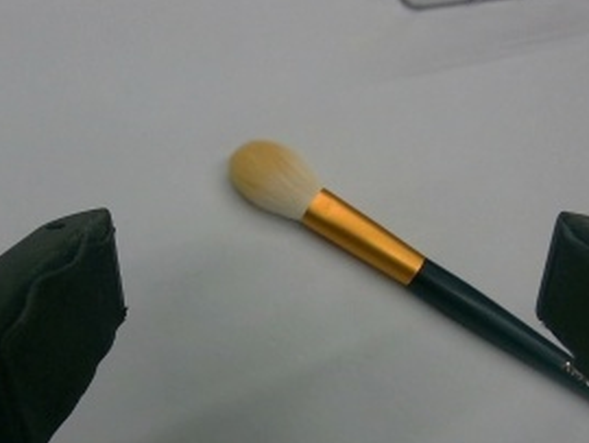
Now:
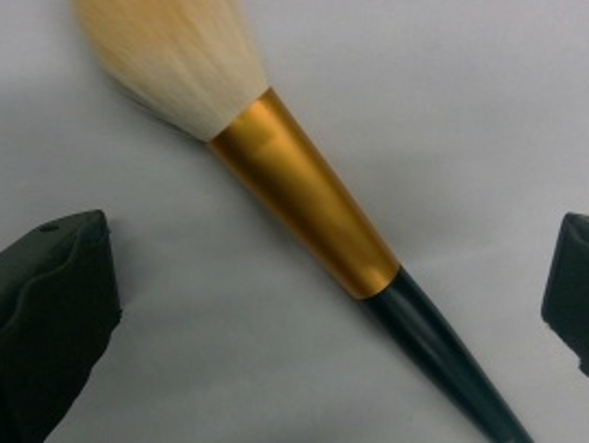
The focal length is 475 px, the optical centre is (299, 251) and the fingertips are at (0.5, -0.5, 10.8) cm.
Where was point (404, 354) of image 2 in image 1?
[447, 318]
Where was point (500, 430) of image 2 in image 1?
[550, 357]
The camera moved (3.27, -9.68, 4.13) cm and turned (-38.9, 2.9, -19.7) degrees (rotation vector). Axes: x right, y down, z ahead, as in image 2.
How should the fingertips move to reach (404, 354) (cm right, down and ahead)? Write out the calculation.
Match in image 1: (447, 318)
Lens distortion: small
With the camera's turn undone = (447, 318) rotated by (38.9, -2.9, 19.7) degrees = (462, 28)
Disparity in y = 28 − 354 = -326 px
Pixels from centre = 28 − 251 = -223 px
Depth = (focal length × move down − pixels from centre × move ahead) ÷ disparity = (475 × (-9.68) − (-223) × 4.13) ÷ (-326) = (-4598 − (-920.99)) ÷ (-326) = -3677.01 ÷ (-326) = 11.3 cm
Right of the camera = (x − centre x) × depth ÷ focal length = (404 − 299) × 11.3 ÷ 475 = 2.5 cm
Down from the camera = (y − centre y) × depth ÷ focal length = (354 − 251) × 11.3 ÷ 475 = 2.5 cm
Offset = (right, down, depth) − fingertips = (2.5, 2.5, 11.3) − (0.5, -0.5, 10.8) = (2.0, 3.0, 0.5) cm
Is that point where the fingertips would close? no
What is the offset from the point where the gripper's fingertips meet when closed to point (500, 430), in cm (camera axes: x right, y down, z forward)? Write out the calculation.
Match in image 1: (550, 357)
Lens distortion: small
With the camera's turn undone = (550, 357) rotated by (38.9, -2.9, 19.7) degrees = (532, 105)
Disparity in y = 105 − 430 = -325 px
Pixels from centre = 105 − 251 = -146 px
Depth = (focal length × move down − pixels from centre × move ahead) ÷ disparity = (475 × (-9.68) − (-146) × 4.13) ÷ (-325) = (-4598 − (-602.98)) ÷ (-325) = -3995.02 ÷ (-325) = 12.3 cm
Right of the camera = (x − centre x) × depth ÷ focal length = (500 − 299) × 12.3 ÷ 475 = 5.2 cm
Down from the camera = (y − centre y) × depth ÷ focal length = (430 − 251) × 12.3 ÷ 475 = 4.6 cm
Offset = (right, down, depth) − fingertips = (5.2, 4.6, 12.3) − (0.5, -0.5, 10.8) = (4.7, 5.1, 1.5) cm
Is that point where the fingertips would close? no
